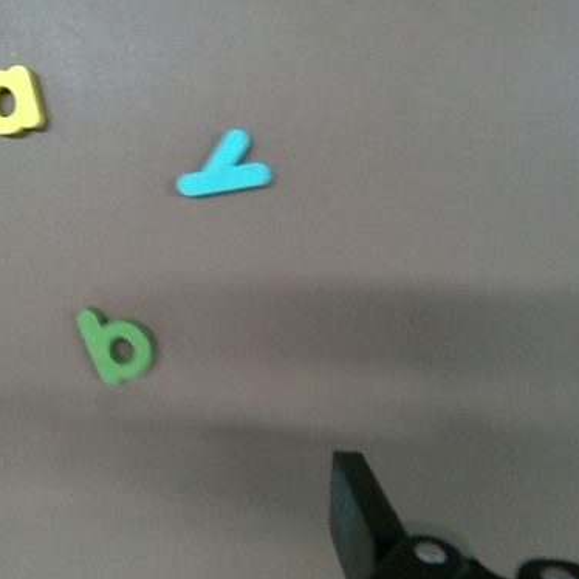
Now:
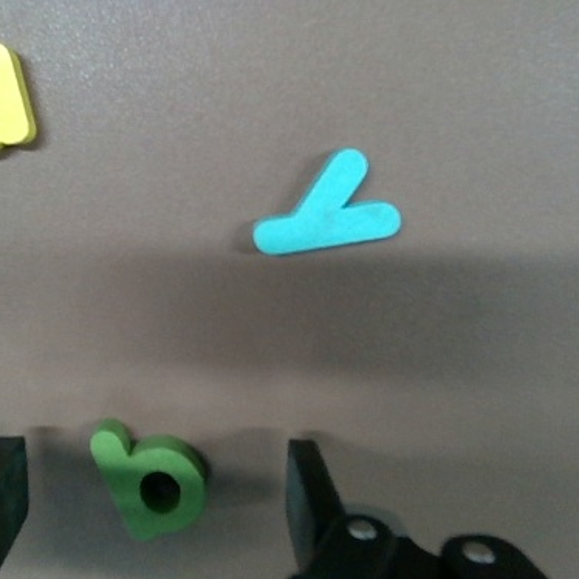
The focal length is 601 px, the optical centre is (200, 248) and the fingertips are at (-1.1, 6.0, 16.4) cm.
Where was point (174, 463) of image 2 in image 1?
[131, 332]
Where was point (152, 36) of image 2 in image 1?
[117, 60]
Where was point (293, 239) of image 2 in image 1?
[201, 186]
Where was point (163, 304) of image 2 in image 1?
[121, 229]
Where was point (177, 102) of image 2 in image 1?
[133, 100]
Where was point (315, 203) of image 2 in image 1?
[216, 163]
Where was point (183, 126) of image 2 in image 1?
[136, 115]
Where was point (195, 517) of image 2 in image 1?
[144, 366]
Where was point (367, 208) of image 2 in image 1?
[249, 166]
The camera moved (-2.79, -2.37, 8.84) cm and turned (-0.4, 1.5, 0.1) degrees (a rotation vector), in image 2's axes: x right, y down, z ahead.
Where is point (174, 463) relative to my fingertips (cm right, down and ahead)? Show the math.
Match in image 1: (131, 332)
Lens distortion: small
Corrected for the turn = (131, 332) rotated by (0.4, -1.5, -0.1) degrees = (115, 328)
Disparity in y = 328 - 463 = -135 px
Pixels from centre = 328 - 248 = 80 px
Depth = (focal length * move down - pixels from centre * move ahead) / disparity = (601 * (-2.37) - 80 * 8.84) / (-135) = (-1424.37 - 707.2) / (-135) = -2131.57 / (-135) = 15.8 cm
Right of the camera = (x - centre x) * depth / focal length = (174 - 200) * 15.8 / 601 = -0.7 cm
Down from the camera = (y - centre y) * depth / focal length = (463 - 248) * 15.8 / 601 = 5.7 cm
From the fingertips = (right, down, depth) - fingertips = (-0.7, 5.7, 15.8) - (-1.1, 6.0, 16.4) = (0.4, -0.3, -0.6) cm
Between the fingers? yes
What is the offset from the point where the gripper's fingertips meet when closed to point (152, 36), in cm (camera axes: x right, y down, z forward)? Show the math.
Match in image 1: (117, 60)
Lens distortion: small
Corrected for the turn = (117, 60) rotated by (0.4, -1.5, -0.1) degrees = (100, 55)
Disparity in x = 100 - 152 = -52 px
Pixels from centre = 100 - 200 = -100 px
Depth = (focal length * move right - pixels from centre * move ahead) / disparity = (601 * (-2.79) - (-100) * 8.84) / (-52) = (-1676.79 - (-884)) / (-52) = -792.79 / (-52) = 15.2 cm
Right of the camera = (x - centre x) * depth / focal length = (152 - 200) * 15.2 / 601 = -1.2 cm
Down from the camera = (y - centre y) * depth / focal length = (36 - 248) * 15.2 / 601 = -5.4 cm
From the fingertips = (right, down, depth) - fingertips = (-1.2, -5.4, 15.2) - (-1.1, 6.0, 16.4) = (-0.1, -11.4, -1.2) cm
Between the fingers? no
